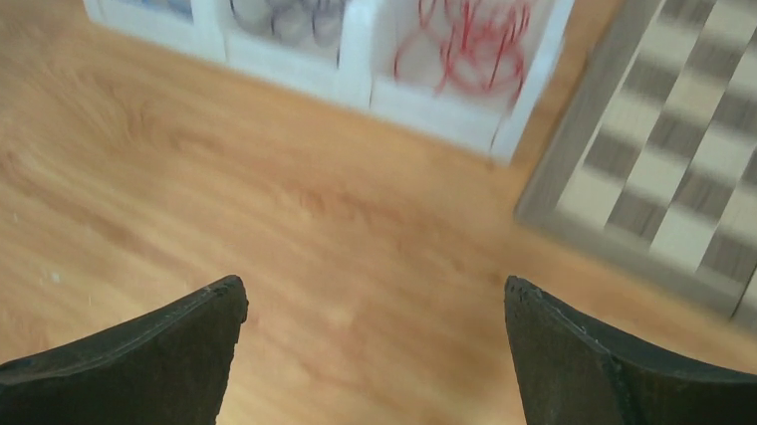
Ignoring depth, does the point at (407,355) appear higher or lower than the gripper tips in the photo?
lower
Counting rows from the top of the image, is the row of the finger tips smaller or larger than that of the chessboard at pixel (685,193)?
larger
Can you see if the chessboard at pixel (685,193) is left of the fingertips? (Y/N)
N
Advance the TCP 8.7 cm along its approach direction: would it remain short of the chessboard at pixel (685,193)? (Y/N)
Y
